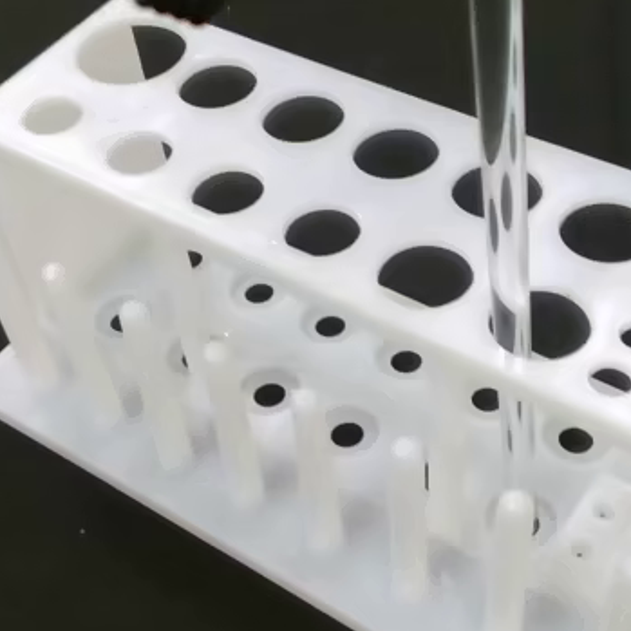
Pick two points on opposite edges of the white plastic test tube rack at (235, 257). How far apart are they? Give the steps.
True span ≈ 13.1 cm
Opposite edges: (264, 574), (469, 117)
Span in pixels = √((469 − 264)² + (574 − 117)²) = 501 px
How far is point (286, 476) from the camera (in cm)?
31.2
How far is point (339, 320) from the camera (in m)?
0.354
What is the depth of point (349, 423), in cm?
32.8
